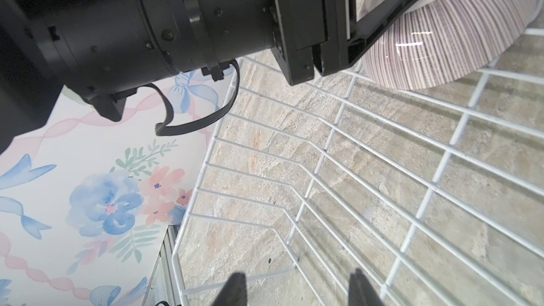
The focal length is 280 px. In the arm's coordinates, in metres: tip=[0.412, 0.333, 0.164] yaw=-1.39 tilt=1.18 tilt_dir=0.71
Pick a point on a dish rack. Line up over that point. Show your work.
Dish rack: at (294, 163)
Spot straight below the gripper: (475, 279)
Error right in the picture ≈ -0.179 m
Error up in the picture ≈ 0.119 m
Picture right, in the arm's axes = (cos(yaw), sin(yaw)) = (cos(-1.39), sin(-1.39)) = (0.180, -0.984)
Picture up, in the arm's axes = (-sin(yaw), cos(yaw)) = (0.984, 0.180)
Move = error right · picture right + error up · picture up = -0.179 · (0.180, -0.984) + 0.119 · (0.984, 0.180) = (0.085, 0.198) m
New position = tip + move = (0.412, 0.333) + (0.085, 0.198) = (0.497, 0.531) m
Distance to move = √(0.085² + 0.198²) = 0.215 m
Lined up already (within 0.02 m)? 0.215 ≥ 0.02, so no
